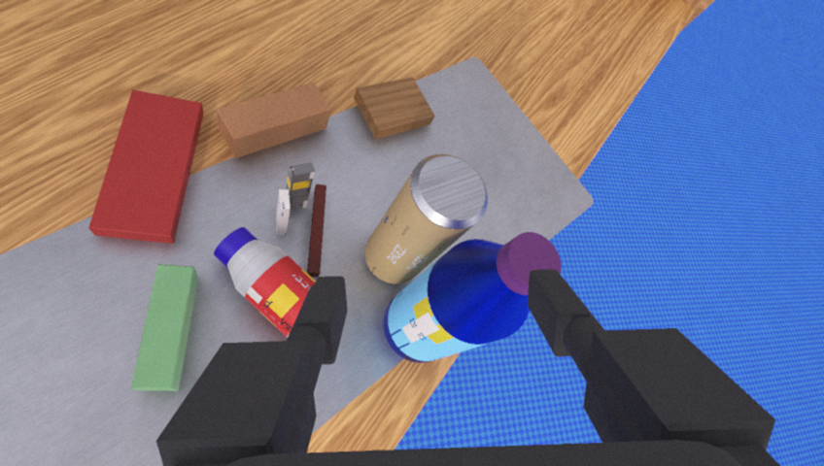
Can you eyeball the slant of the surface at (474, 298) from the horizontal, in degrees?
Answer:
62°.
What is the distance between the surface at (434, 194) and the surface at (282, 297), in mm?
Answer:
131 millimeters.
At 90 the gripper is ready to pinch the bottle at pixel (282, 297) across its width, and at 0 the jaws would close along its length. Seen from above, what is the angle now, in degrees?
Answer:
41°.
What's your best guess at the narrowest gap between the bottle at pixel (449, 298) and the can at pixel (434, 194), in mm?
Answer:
6 millimeters.
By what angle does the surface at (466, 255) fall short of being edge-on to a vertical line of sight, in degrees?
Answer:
28°.
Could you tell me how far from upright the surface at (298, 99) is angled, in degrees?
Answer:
90°.
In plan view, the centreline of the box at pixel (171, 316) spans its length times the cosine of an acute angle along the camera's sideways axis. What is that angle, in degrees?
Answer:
89°.
